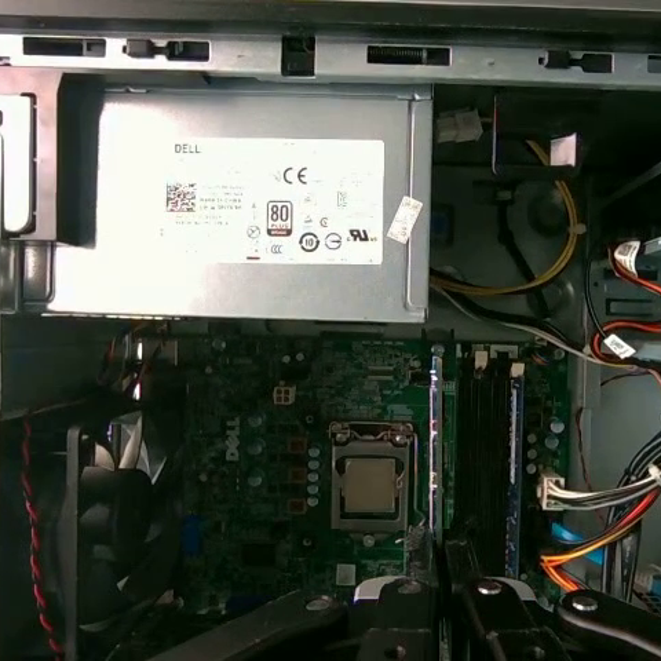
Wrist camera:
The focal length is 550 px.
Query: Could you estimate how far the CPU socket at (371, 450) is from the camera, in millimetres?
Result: about 324mm
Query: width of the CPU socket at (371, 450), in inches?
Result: about 1.8in
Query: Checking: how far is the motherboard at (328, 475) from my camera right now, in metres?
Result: about 0.326m
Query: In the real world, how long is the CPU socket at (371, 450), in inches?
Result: about 2.5in
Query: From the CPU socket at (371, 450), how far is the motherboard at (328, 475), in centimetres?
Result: about 3.0cm
